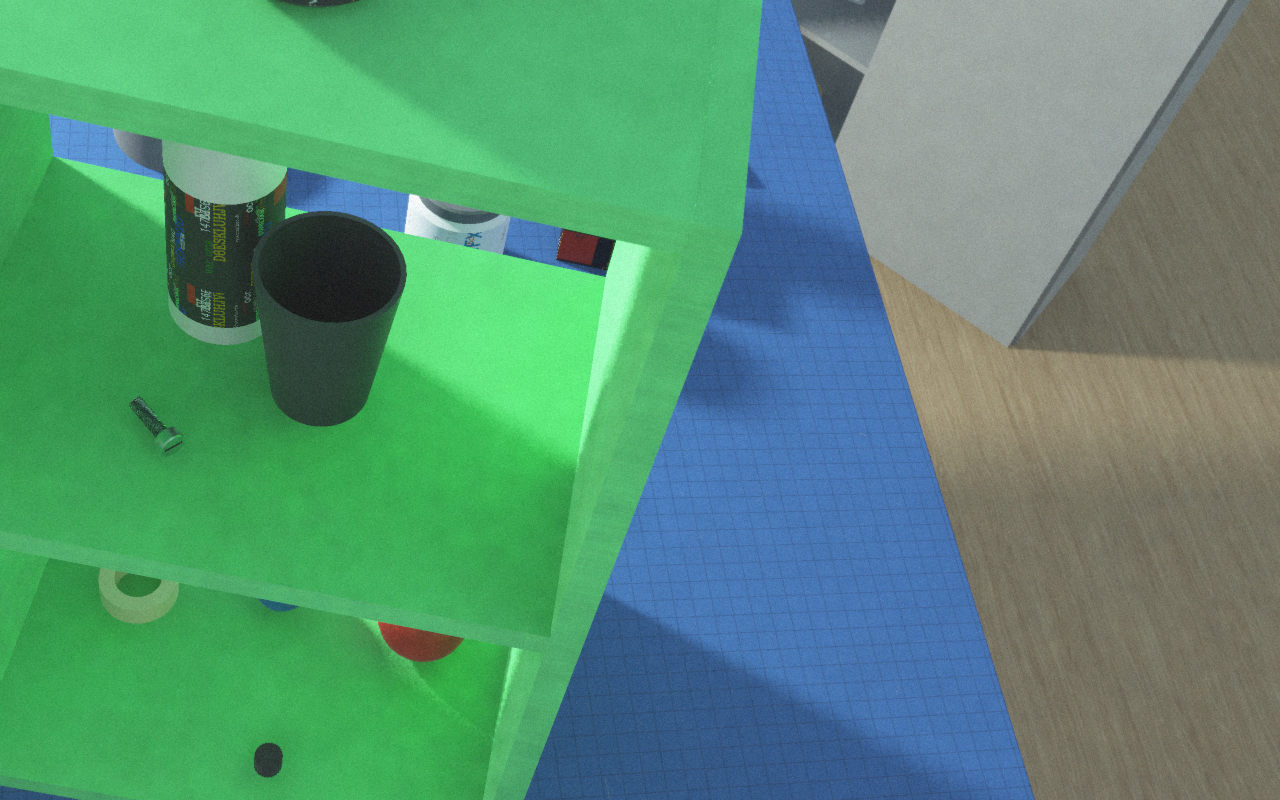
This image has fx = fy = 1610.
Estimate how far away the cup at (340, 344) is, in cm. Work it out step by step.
True span ≈ 11.2 cm
Endpoints: (320, 211), (352, 417)
Apparent span = √((352 − 320)² + (417 − 211)²) = 208 px
Depth = focal length × true span ÷ apparent span = 1610 × 11.2 ÷ 208 = 86.7 cm
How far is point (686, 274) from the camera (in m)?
0.590
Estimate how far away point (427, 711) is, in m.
1.118
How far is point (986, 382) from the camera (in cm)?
268.3
